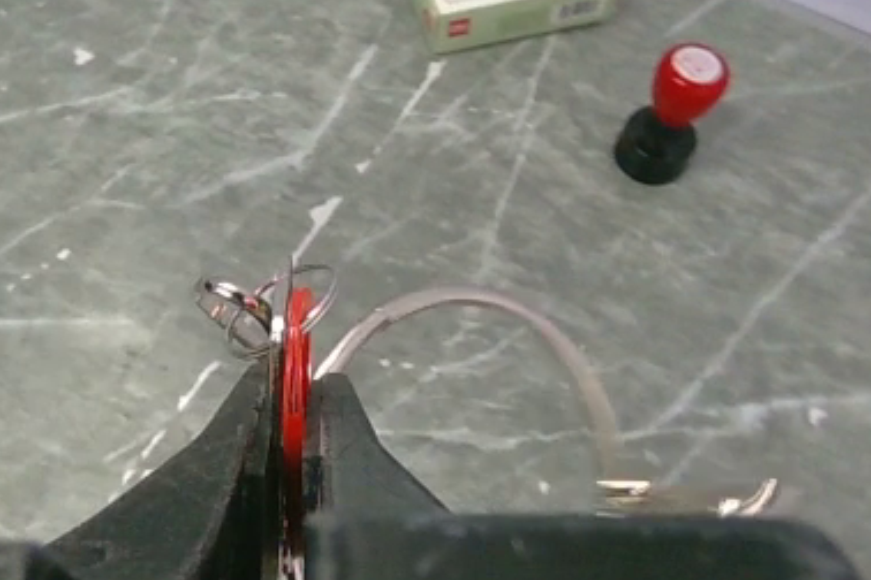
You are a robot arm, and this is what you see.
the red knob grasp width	1.5 inches
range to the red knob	17.2 inches
